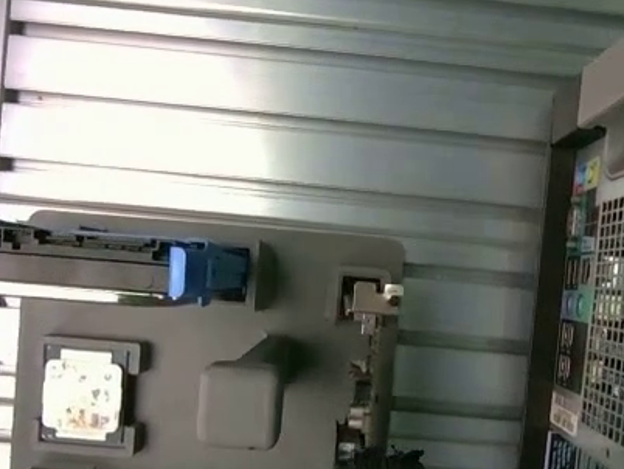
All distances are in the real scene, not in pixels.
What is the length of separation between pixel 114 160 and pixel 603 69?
0.268m

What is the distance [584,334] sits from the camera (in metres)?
0.301

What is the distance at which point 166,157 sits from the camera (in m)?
0.370

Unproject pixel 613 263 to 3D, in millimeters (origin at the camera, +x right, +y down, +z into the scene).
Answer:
(141, 13, 277)

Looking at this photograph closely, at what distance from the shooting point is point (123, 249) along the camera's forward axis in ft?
0.693

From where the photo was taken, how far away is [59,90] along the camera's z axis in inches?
14.83

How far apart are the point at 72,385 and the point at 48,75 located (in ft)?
0.597

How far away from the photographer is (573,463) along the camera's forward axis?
329mm

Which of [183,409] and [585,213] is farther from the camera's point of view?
[183,409]

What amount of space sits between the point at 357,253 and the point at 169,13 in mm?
179

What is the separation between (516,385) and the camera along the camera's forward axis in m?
0.348

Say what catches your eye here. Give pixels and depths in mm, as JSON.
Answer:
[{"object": "tray", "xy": [207, 378], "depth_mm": 216}]

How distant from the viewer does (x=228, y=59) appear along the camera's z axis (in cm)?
37.1

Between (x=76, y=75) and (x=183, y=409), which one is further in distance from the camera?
(x=76, y=75)

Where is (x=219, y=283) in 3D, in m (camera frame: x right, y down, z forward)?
(-0.038, 0.021, 0.258)

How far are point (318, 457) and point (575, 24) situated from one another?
11.60 inches

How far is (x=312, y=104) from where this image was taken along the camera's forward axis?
1.201 ft
